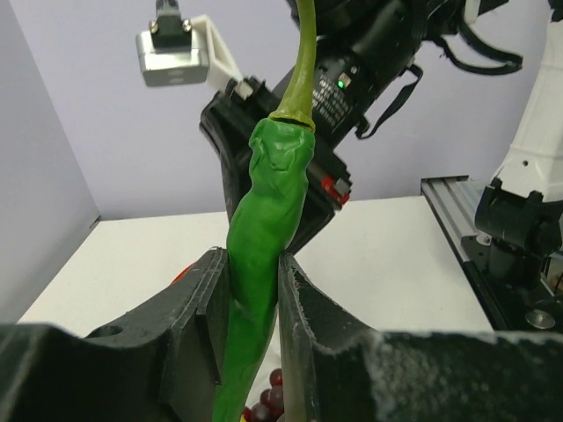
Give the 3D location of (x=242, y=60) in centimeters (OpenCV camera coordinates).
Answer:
(-7.2, -27.4, 69.1)

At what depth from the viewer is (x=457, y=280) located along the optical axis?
56.0cm

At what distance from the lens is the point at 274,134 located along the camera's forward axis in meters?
0.134

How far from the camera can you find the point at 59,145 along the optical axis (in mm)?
767

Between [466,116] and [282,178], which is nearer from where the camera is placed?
[282,178]

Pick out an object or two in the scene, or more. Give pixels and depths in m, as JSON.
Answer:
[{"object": "green pod", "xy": [267, 221], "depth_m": 0.135}]

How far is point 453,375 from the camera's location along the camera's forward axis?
31 mm

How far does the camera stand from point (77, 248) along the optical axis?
2.660ft

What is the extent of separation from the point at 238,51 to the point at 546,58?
1.523ft

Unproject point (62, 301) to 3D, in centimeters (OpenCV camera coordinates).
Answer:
(-37.0, 15.2, 62.3)

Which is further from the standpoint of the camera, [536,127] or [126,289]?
[126,289]

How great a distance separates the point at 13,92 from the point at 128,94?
19.6 cm

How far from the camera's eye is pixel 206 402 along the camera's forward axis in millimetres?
102

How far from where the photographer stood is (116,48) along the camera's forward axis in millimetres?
695

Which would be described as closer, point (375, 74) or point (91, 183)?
point (375, 74)

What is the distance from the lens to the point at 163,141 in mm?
788

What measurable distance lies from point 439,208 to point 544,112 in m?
0.316

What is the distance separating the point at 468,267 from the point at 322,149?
44.5 centimetres
